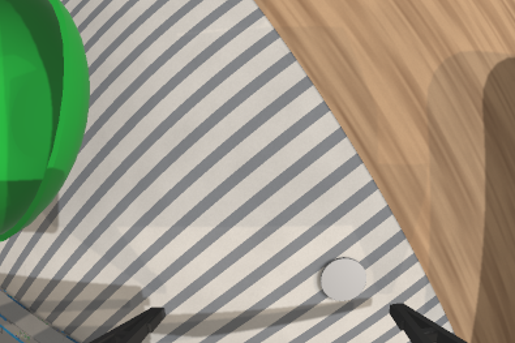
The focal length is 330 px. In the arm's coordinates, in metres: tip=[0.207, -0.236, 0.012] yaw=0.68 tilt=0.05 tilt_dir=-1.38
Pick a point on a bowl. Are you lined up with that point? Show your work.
Bowl: at (7, 110)
Spot straight below the gripper: (277, 301)
Error right in the picture ~ -0.160 m
Error up in the picture ~ 0.111 m
Picture right, in the arm's axes = (cos(yaw), sin(yaw)) = (cos(0.68), sin(0.68)) = (0.778, 0.629)
Picture up, in the arm's axes = (-sin(yaw), cos(yaw)) = (-0.629, 0.778)
Move = error right * picture right + error up * picture up = -0.160 * (0.778, 0.629) + 0.111 * (-0.629, 0.778) = (-0.194, -0.014) m
Goal = tip + move = (0.207, -0.236) + (-0.194, -0.014) = (0.013, -0.250) m
Length of the move = sqrt((-0.194)**2 + (-0.014)**2) = 0.195 m
Lined up (within 0.02 m)? 0.195 >= 0.02, so no
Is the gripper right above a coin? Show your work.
Coin: at (343, 279)
Spot straight below the gripper: (277, 301)
Error right in the picture ~ 0.032 m
Error up in the picture ~ 0.011 m
Picture right, in the arm's axes = (cos(yaw), sin(yaw)) = (cos(0.68), sin(0.68)) = (0.778, 0.629)
Picture up, in the arm's axes = (-sin(yaw), cos(yaw)) = (-0.629, 0.778)
Move = error right * picture right + error up * picture up = 0.032 * (0.778, 0.629) + 0.011 * (-0.629, 0.778) = (0.018, 0.029) m
Goal = tip + move = (0.207, -0.236) + (0.018, 0.029) = (0.225, -0.207) m
Length of the move = sqrt(0.018**2 + 0.029**2) = 0.034 m
Lined up (within 0.02 m)? 0.034 >= 0.02, so no
